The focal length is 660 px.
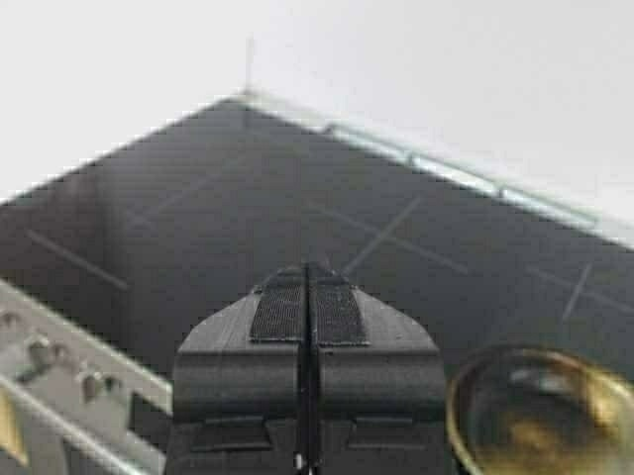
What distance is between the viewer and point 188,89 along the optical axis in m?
1.127

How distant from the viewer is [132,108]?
1.120 m

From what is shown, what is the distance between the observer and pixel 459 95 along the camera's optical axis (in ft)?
3.035

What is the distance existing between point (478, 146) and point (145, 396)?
588 millimetres

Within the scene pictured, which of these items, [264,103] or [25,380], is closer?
[25,380]

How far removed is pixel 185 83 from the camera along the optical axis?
1.121 m

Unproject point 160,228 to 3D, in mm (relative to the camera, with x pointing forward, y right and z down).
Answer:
(811, -194, -38)

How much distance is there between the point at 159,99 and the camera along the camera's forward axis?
114.9 cm

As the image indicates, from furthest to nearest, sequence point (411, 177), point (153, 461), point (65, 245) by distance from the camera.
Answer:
1. point (411, 177)
2. point (65, 245)
3. point (153, 461)

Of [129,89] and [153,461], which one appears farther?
[129,89]

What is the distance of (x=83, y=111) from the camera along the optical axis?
3.308 ft

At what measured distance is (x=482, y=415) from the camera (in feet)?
2.138

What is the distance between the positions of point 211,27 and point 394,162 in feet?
1.194

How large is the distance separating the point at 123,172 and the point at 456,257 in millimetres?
462

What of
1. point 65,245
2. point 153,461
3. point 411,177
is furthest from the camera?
point 411,177

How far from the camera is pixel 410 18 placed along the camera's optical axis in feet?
2.947

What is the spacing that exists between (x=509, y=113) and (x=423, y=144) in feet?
0.446

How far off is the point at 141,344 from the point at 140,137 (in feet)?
1.556

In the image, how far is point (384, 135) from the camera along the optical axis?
100.8 cm

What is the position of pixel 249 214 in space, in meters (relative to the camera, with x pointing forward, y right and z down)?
(0.859, -0.091, -0.058)

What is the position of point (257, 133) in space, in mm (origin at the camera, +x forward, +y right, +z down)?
(1042, -98, -199)

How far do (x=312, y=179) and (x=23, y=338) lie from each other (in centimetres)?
43.4

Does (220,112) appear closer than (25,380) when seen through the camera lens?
No
